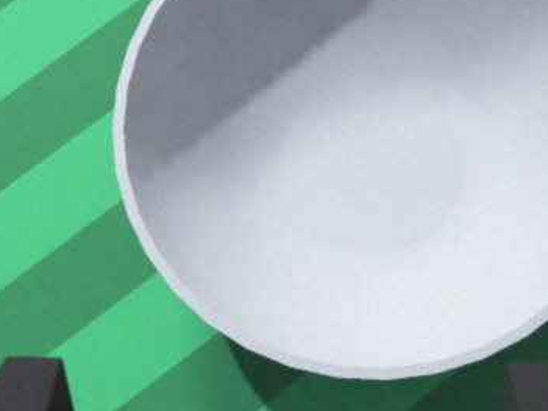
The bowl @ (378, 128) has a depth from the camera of 282 mm.
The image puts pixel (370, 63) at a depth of 288 mm.
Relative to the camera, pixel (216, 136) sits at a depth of 278 mm.
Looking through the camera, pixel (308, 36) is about 287 mm away.
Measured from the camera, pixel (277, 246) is 273 mm away.
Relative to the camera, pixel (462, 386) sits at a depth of 260 mm.
